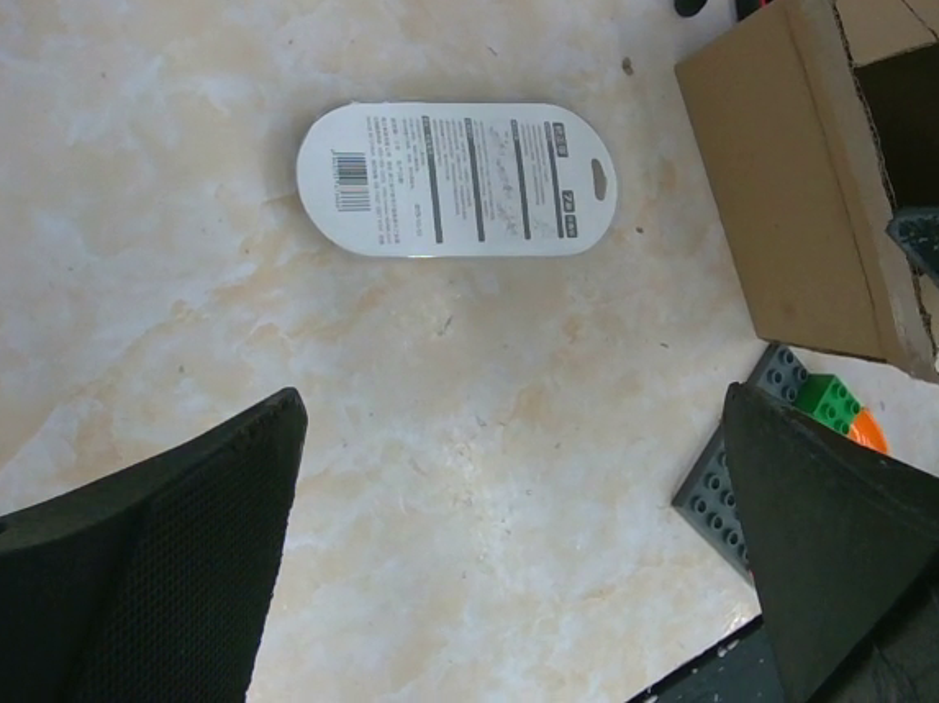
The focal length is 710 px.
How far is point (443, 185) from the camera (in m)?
0.333
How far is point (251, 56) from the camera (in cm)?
31.3
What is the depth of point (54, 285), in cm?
27.5
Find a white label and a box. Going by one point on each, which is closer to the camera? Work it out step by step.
White label: pixel (431, 179), depth ≈ 33.0 cm
Box: pixel (903, 84), depth ≈ 39.2 cm
Comparison: 33.0 < 39.2
Answer: white label
